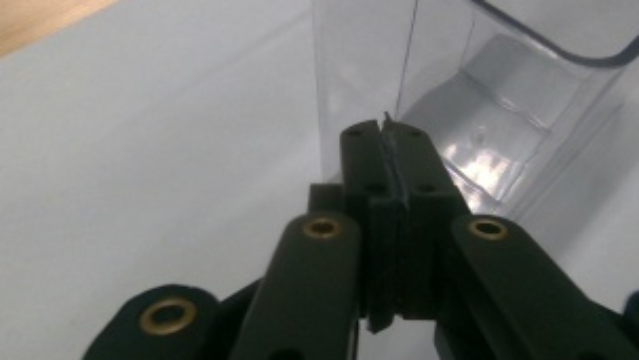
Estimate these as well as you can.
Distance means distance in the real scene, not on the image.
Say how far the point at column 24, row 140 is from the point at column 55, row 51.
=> approx 4.8 cm
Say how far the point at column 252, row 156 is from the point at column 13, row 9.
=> approx 17.5 cm
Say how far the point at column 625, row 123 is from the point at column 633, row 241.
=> approx 5.4 cm
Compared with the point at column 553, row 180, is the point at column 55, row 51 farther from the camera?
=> Yes.
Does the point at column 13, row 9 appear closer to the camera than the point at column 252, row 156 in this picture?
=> No.
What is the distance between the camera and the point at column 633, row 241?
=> It's roughly 15.2 cm from the lens.
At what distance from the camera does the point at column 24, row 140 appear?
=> The point at column 24, row 140 sits about 18.5 cm away.
